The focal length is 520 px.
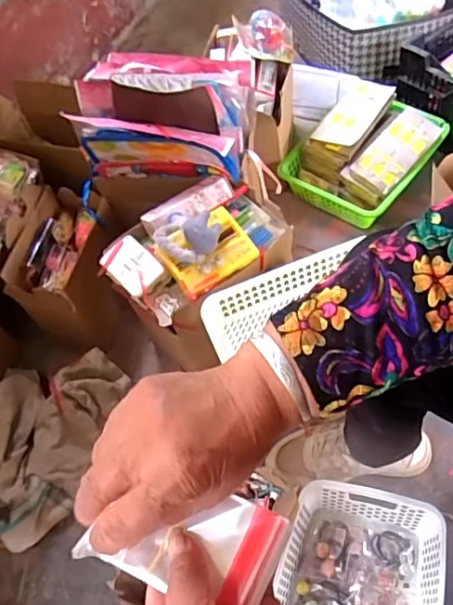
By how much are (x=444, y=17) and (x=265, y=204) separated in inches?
28.05

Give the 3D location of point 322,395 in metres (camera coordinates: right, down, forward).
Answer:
(0.060, 0.057, 0.304)

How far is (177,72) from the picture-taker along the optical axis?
854mm

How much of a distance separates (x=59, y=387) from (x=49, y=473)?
12.3cm

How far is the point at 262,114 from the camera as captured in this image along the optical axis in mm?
966

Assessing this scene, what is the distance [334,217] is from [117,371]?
0.53 meters

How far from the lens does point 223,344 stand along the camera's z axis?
715 millimetres

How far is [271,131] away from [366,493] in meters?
0.68

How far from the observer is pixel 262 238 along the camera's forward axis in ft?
2.50

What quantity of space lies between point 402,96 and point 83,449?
94.5 cm

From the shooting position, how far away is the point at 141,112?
777 millimetres

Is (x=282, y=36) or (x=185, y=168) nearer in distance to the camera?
(x=185, y=168)

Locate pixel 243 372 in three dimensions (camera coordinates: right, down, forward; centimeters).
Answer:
(1.4, 4.2, 31.0)

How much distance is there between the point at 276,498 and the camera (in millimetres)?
647

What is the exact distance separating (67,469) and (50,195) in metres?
0.46

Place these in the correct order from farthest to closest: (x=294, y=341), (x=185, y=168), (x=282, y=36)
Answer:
(x=282, y=36) > (x=185, y=168) > (x=294, y=341)

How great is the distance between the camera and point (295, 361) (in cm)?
30.4

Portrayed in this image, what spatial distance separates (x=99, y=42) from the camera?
152.2 centimetres

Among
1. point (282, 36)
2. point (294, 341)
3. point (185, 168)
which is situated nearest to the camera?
point (294, 341)

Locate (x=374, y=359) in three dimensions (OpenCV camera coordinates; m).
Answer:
(0.093, 0.035, 0.305)

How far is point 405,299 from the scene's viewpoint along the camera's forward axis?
1.005 ft
